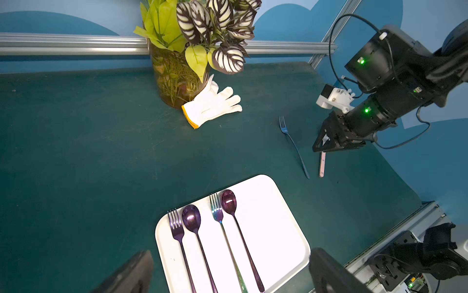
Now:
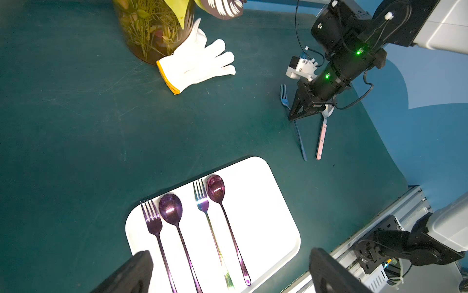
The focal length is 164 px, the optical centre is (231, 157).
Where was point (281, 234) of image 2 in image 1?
[291, 245]
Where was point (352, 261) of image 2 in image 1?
[370, 277]
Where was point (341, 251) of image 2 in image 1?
[356, 265]
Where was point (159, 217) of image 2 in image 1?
[181, 224]
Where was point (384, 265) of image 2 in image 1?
[408, 284]
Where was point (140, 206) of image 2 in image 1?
[167, 215]
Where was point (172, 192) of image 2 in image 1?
[193, 203]
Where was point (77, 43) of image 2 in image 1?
[127, 98]
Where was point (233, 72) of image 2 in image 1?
[240, 110]
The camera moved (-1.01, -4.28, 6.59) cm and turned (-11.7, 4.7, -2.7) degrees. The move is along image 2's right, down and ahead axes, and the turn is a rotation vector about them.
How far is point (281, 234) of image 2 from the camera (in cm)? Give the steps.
Same point in image 1: (291, 245)
Lens distortion: small, but non-square pixels can throw off triangulation
Depth ≈ 36.4 cm
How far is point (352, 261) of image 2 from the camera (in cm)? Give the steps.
Same point in image 1: (370, 277)
Lens distortion: small, but non-square pixels can throw off triangulation
Depth ≈ 41.1 cm
